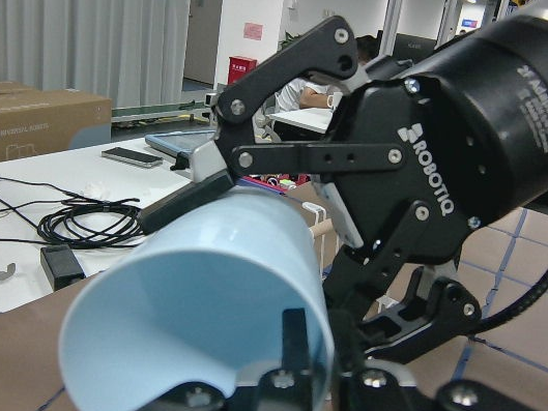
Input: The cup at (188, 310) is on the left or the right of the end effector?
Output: Left
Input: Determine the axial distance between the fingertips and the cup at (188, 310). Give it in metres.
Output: 0.027 m
